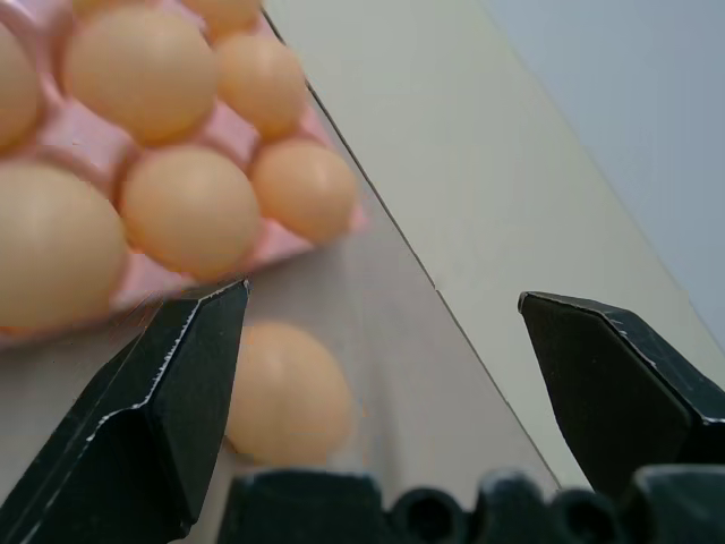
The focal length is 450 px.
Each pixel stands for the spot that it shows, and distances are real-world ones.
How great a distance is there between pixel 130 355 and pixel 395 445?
0.13 m

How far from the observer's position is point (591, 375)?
7.5 centimetres

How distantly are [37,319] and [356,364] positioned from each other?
0.361 feet

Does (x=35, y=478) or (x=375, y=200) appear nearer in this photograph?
(x=35, y=478)

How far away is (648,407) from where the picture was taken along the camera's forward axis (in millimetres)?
63

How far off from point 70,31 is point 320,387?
0.13 meters

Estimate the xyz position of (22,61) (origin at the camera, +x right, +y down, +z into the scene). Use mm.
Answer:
(-85, -53, 113)

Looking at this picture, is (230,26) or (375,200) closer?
(230,26)

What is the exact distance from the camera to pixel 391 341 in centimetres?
19.5

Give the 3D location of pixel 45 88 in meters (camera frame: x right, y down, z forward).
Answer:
(-0.088, -0.051, 0.125)

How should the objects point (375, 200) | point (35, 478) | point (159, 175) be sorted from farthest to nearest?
point (375, 200) > point (159, 175) > point (35, 478)

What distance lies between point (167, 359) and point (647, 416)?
0.226ft

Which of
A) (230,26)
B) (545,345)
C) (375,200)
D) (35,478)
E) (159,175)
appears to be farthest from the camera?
(375,200)

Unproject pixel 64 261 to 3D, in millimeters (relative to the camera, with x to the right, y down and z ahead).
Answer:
(-64, -2, 97)

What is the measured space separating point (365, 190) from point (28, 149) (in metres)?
0.15

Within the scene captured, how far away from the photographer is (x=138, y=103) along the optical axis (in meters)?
0.13

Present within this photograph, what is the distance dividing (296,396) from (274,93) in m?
0.10

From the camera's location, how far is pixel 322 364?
0.14 metres

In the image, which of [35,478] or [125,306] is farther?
[125,306]

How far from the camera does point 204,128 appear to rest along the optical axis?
0.14 metres

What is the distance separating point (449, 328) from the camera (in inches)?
8.86

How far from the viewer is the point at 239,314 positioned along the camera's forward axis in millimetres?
97

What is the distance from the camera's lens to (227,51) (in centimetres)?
15.3
